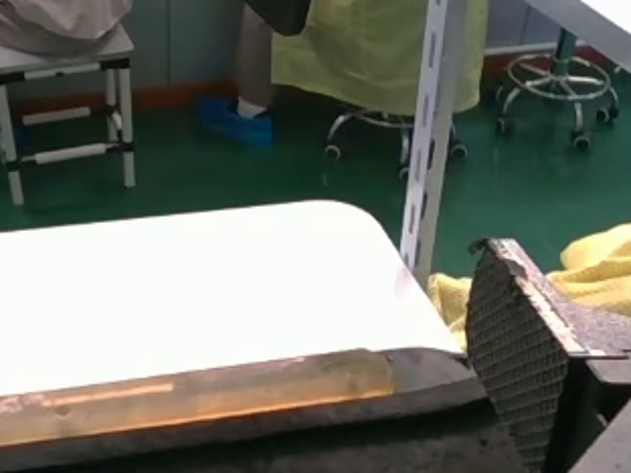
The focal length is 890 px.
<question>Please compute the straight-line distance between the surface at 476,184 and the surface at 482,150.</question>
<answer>Approximately 0.20 m.</answer>
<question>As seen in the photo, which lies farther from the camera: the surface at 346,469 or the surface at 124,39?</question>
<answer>The surface at 124,39.</answer>
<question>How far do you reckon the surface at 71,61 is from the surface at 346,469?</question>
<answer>Approximately 1.79 m.</answer>
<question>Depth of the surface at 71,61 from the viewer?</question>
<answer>Approximately 2.13 m.</answer>
